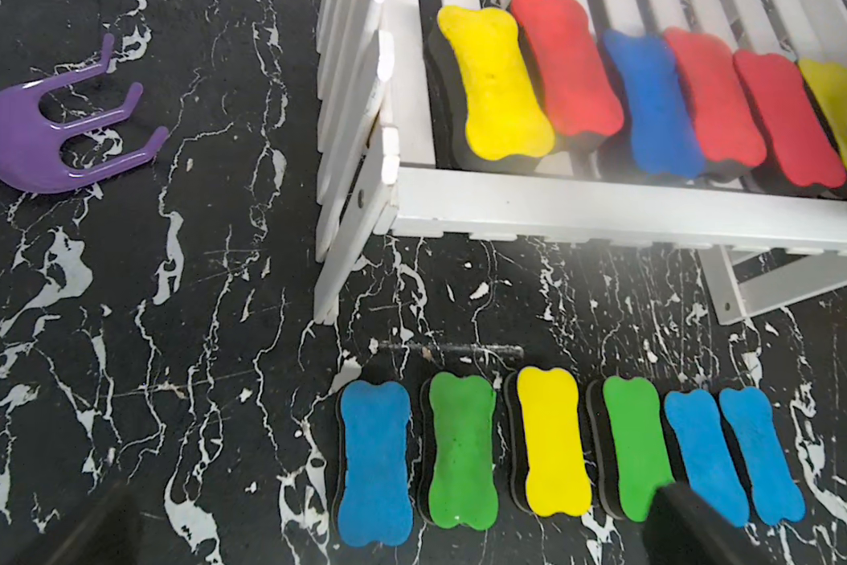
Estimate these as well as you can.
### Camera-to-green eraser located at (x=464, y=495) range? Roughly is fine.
Roughly 273 mm

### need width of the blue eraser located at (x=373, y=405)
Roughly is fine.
Roughly 32 mm

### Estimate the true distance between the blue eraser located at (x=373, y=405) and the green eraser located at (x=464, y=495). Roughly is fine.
Roughly 62 mm

